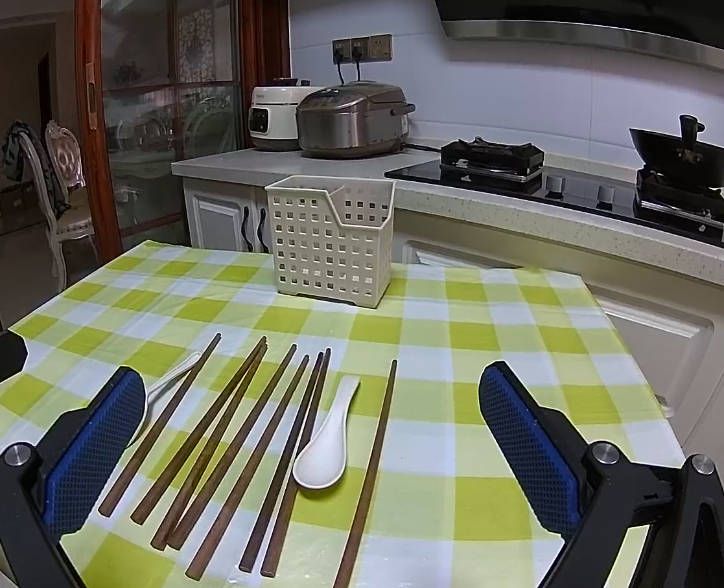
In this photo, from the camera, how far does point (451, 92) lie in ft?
3.754

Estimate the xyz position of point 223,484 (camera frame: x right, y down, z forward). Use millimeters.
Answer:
(-97, 144, 260)

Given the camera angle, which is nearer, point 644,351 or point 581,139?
point 644,351

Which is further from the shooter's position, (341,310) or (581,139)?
(581,139)

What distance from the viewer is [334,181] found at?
1.712ft

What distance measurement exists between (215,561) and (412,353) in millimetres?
284

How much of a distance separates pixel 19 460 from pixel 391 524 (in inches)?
9.40

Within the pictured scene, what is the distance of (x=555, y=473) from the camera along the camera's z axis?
0.076 m

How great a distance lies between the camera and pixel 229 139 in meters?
1.520

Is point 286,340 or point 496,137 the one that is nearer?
point 286,340

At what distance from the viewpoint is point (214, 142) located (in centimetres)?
145.6

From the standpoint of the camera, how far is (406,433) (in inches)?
12.59

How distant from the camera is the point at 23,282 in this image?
2.132 m

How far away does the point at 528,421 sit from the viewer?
0.303 ft

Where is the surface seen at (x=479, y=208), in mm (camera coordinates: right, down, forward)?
(198, -139, 637)

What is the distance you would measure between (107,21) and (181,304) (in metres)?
1.141

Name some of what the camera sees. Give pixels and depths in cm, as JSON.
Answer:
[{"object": "cream perforated utensil basket", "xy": [329, 241], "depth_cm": 48.0}]

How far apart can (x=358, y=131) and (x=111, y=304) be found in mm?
775
